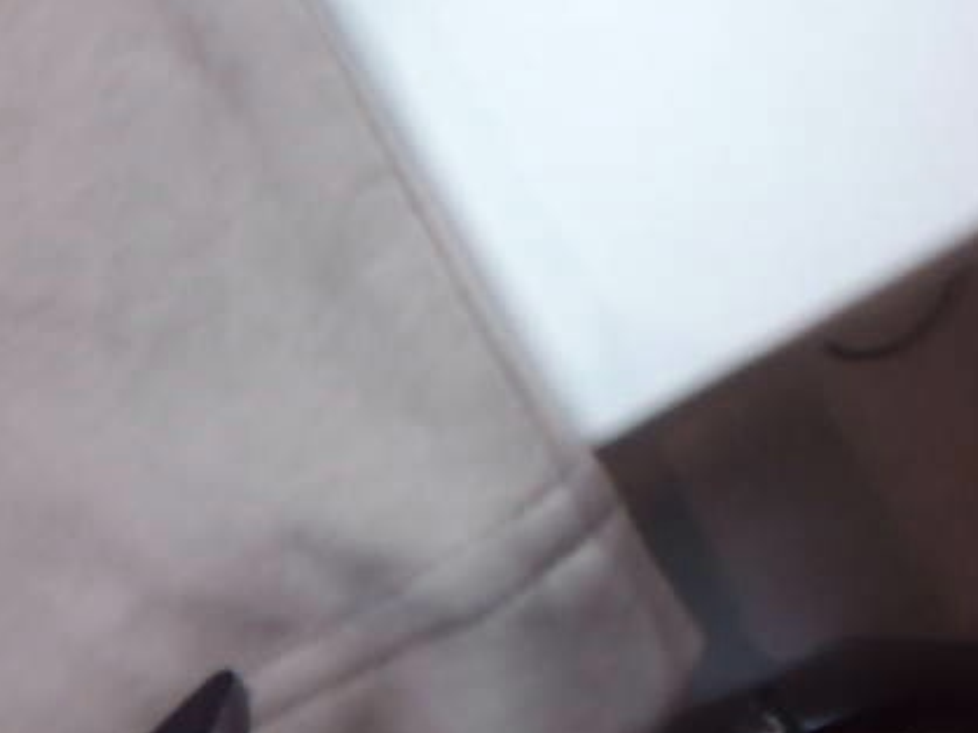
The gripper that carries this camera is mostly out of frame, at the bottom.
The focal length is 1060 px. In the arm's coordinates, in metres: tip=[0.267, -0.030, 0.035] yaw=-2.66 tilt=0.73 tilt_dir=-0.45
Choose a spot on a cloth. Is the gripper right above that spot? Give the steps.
Cloth: at (183, 410)
Where the gripper would land: (519, 691)
Error right in the image ≈ -0.048 m
Error up in the image ≈ 0.023 m
Image right, in the arm's axes = (cos(yaw), sin(yaw)) = (cos(-2.66), sin(-2.66)) = (-0.886, -0.463)
Image up, in the arm's axes = (-sin(yaw), cos(yaw)) = (0.463, -0.886)
Move = error right × image right + error up × image up = -0.048 × (-0.886, -0.463) + 0.023 × (0.463, -0.886) = (0.053, 0.002) m
New position = tip + move = (0.267, -0.030) + (0.053, 0.002) = (0.320, -0.028) m
Distance to move = √(0.053² + 0.002²) = 0.053 m
Lined up (within 0.02 m)? 0.053 ≥ 0.02, so no
